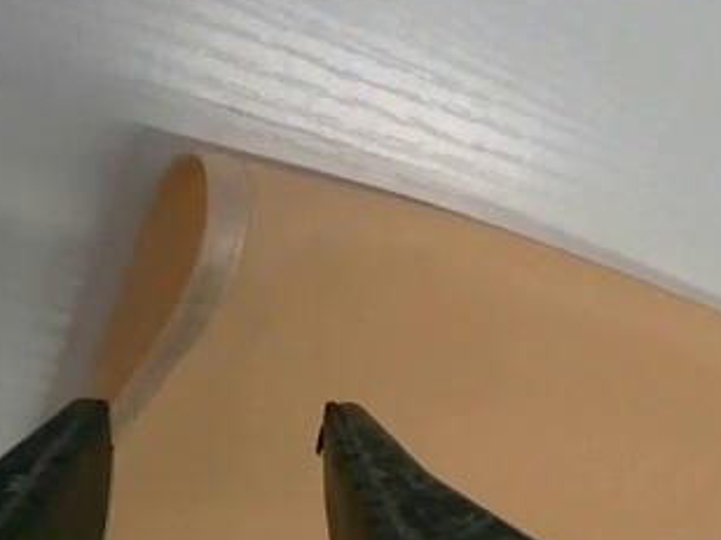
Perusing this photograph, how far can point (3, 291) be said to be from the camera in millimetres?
170

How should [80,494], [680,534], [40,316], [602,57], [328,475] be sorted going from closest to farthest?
[80,494] → [328,475] → [40,316] → [602,57] → [680,534]

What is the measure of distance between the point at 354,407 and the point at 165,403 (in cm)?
6.8

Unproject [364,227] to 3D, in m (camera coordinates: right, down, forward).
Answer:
(0.000, -0.009, 0.200)

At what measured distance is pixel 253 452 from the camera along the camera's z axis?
0.20 m

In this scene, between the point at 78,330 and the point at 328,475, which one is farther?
the point at 78,330

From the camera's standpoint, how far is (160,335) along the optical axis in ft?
0.59

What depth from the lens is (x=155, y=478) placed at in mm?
195

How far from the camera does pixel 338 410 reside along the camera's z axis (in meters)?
0.13

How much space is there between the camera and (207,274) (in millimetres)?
179

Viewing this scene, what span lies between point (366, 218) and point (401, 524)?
114mm

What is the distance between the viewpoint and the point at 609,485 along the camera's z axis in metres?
0.26

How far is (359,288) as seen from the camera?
20.4 centimetres

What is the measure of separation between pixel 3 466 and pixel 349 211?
0.348ft

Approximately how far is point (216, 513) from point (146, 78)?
0.324 feet

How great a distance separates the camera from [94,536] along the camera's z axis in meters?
0.13

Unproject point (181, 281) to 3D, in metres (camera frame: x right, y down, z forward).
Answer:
(-0.035, 0.002, 0.176)

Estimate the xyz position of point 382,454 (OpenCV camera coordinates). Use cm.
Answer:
(0.3, 2.3, 11.5)

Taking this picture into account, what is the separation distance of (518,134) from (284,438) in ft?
0.29

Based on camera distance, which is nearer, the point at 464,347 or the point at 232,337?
the point at 232,337

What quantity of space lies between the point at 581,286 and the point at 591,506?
68 millimetres

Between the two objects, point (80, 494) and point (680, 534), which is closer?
point (80, 494)

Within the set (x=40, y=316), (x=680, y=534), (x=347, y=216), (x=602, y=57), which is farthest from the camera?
(x=680, y=534)
